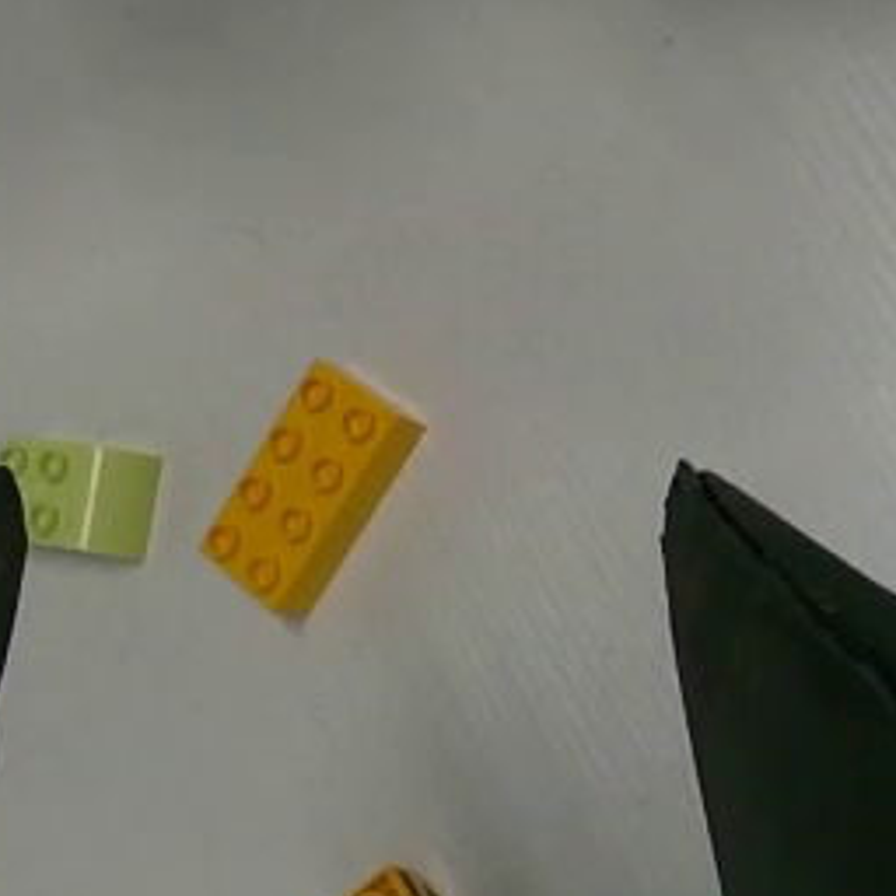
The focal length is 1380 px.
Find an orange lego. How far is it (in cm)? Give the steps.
Position in the image: (323, 467)
Edge pixels: (247, 588), (372, 390)
Apparent span = √((372 − 247)² + (588 − 390)²) = 234 px
Physical span ≈ 6.4 cm
Depth = focal length × physical span / apparent span = 1380 × 6.4 / 234 = 37.7 cm
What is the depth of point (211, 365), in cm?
41.9
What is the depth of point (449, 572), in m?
0.370
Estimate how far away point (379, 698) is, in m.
0.371
